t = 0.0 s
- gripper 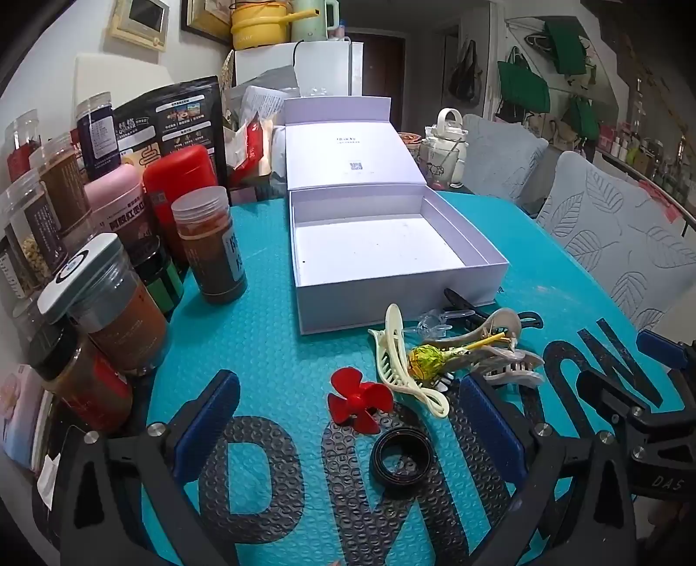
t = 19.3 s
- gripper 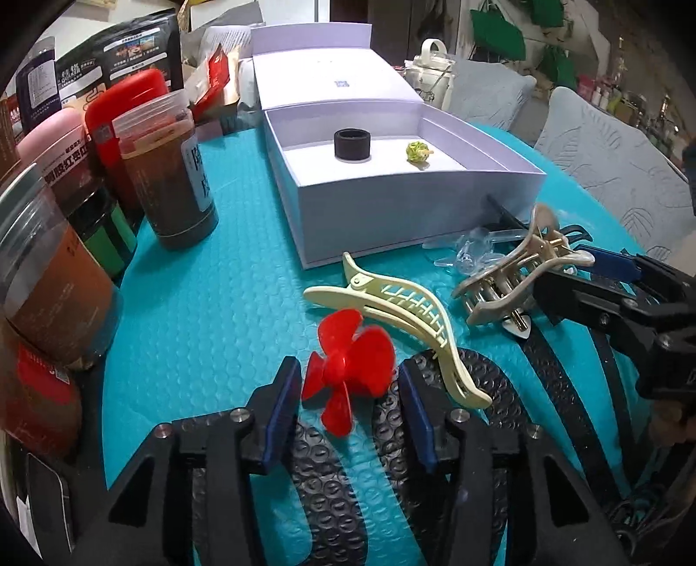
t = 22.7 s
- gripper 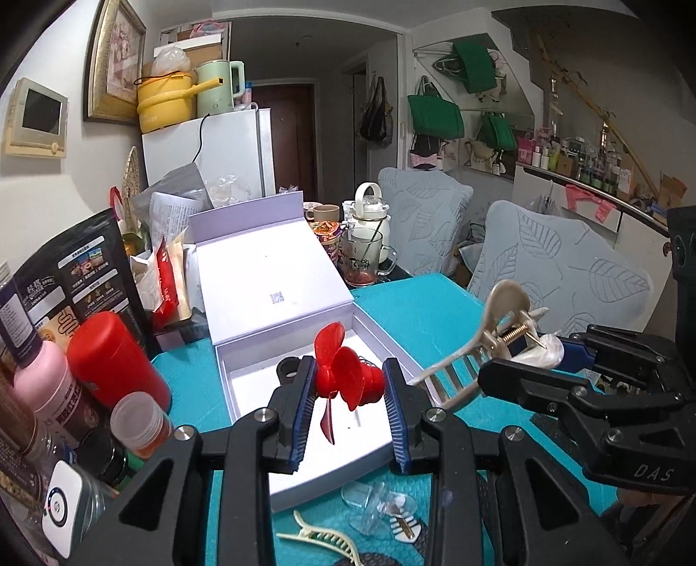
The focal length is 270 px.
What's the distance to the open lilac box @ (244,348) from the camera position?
Roughly 0.354 meters.
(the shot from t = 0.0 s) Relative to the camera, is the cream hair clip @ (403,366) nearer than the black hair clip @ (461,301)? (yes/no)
yes
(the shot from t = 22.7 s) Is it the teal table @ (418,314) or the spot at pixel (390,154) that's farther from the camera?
My answer is the spot at pixel (390,154).
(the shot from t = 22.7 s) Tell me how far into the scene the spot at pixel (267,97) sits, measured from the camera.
2.817 meters from the camera.
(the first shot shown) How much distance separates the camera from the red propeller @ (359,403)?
Around 0.174 meters.
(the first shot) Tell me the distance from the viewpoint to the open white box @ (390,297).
0.239 meters.
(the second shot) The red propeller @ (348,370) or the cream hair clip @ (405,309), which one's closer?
The red propeller is nearer.
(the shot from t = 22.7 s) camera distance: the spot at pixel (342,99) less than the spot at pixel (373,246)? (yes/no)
no
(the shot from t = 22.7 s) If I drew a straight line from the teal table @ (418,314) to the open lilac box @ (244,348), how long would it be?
Just about 0.300 meters.
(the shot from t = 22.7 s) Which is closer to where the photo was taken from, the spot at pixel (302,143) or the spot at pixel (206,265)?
Closer: the spot at pixel (206,265)
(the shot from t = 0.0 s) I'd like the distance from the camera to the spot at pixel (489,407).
Somewhere near 0.078 meters.
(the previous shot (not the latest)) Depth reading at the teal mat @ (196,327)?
0.140 meters or so.
